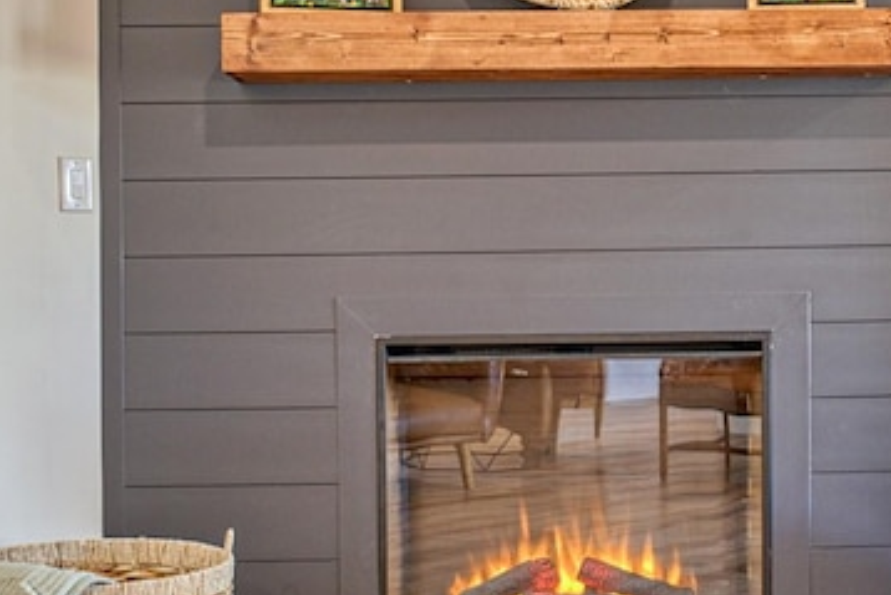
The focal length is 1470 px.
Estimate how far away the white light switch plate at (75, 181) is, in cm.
294.7
